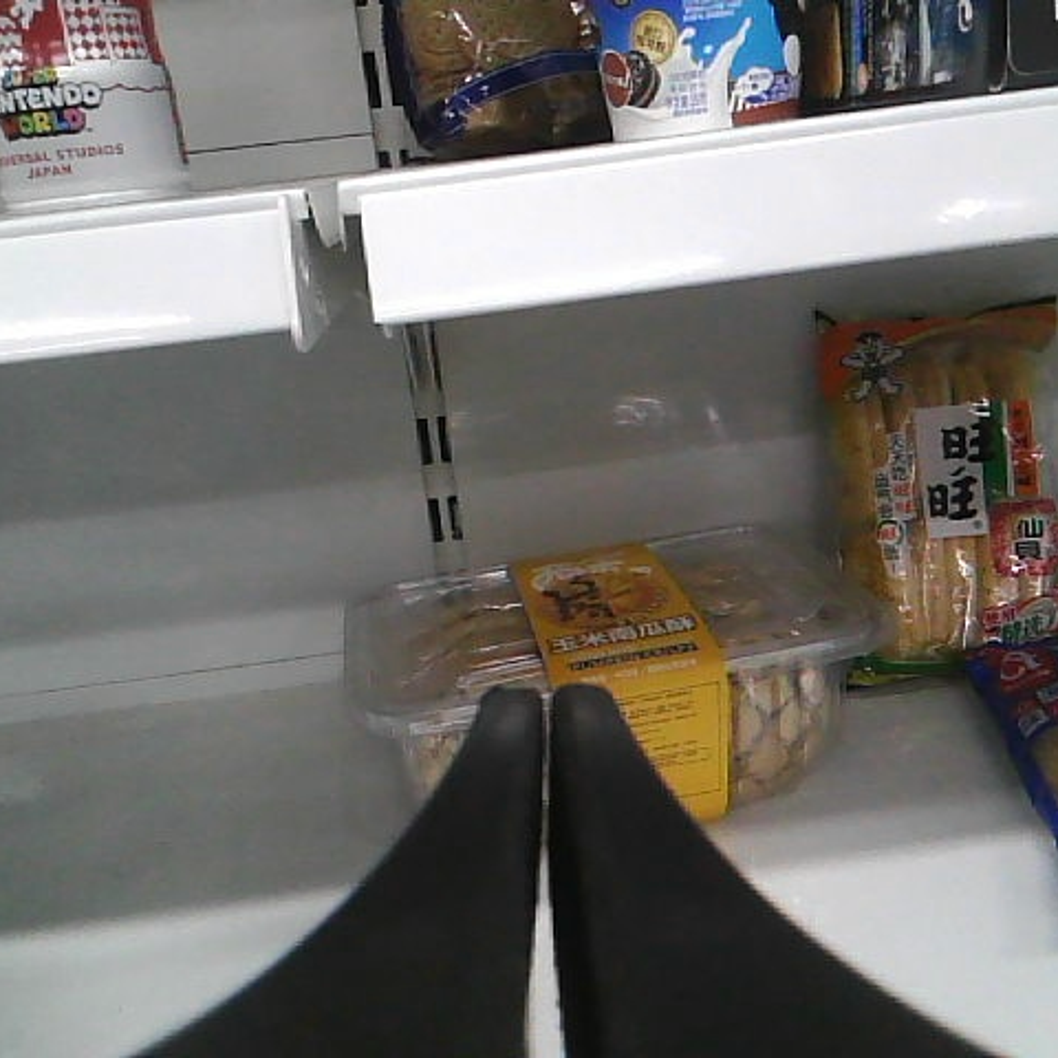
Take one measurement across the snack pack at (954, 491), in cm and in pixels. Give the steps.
True span: about 17.8 cm
Edge pixels: (935, 317), (972, 646)
Span in the image = sqrt((972 - 935)^2 + (646 - 317)^2) = 331 px
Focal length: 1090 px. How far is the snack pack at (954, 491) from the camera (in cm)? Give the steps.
Depth = focal length * true span / span in the image = 1090 * 17.8 / 331 = 58.6 cm
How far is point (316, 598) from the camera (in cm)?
66.0
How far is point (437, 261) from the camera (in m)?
0.23
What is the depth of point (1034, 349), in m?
0.60
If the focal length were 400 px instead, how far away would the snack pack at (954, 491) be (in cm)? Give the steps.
Depth = focal length * true span / span in the image = 400 * 17.8 / 331 = 21.5 cm
